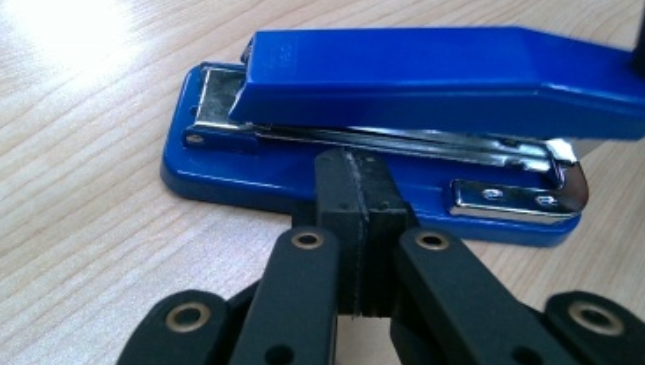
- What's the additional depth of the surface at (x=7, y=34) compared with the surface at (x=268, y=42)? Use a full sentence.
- The distance from the camera to the surface at (x=7, y=34) exceeds that to the surface at (x=268, y=42) by 3.3 centimeters.
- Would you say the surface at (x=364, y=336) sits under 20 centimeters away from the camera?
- yes
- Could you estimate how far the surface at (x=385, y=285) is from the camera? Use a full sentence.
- The surface at (x=385, y=285) is at a depth of 6.4 centimeters.
